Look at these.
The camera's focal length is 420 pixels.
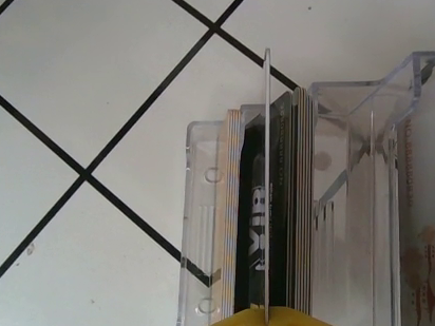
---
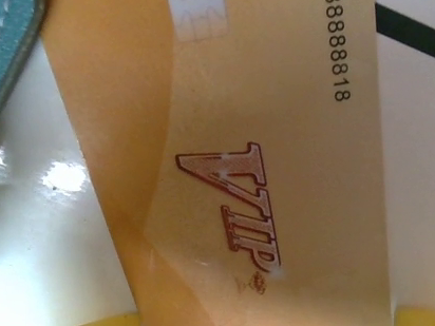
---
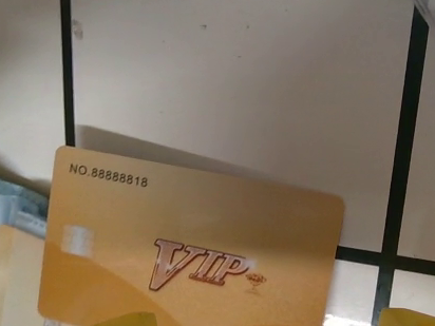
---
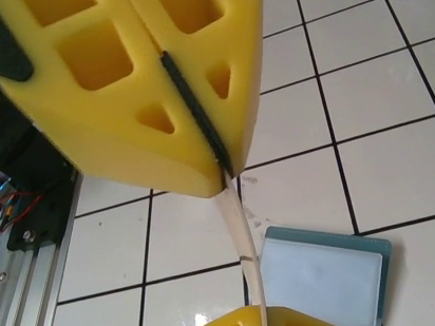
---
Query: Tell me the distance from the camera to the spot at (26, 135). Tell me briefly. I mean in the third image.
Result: 14.3 cm or so.
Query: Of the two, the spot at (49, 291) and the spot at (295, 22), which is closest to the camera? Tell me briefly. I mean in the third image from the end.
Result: The spot at (295, 22) is closest.
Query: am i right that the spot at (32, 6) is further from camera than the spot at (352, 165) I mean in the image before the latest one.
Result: Yep.
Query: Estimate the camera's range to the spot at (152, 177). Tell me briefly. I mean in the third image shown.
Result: I'd estimate 12.2 cm.
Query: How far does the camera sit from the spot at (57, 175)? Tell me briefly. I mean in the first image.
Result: Close to 21.5 cm.
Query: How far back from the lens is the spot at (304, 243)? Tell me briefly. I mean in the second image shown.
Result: Its depth is about 8.1 cm.
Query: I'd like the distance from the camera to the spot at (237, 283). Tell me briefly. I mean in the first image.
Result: Somewhere near 13.7 cm.
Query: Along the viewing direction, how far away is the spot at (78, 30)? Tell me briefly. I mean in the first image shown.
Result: Estimated at 23.0 cm.
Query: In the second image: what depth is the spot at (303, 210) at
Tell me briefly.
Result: 7.8 cm from the camera.
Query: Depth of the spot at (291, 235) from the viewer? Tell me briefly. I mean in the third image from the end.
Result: 8.1 cm, roughly.
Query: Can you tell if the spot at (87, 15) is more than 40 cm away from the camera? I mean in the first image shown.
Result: Nope.
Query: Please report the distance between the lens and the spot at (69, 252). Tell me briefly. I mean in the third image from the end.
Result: Roughly 8.7 cm from the viewpoint.
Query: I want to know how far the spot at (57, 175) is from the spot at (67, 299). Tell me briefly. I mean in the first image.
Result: Somewhere around 6.0 cm.
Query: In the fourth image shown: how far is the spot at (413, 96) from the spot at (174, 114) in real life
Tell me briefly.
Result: Close to 37.1 cm.
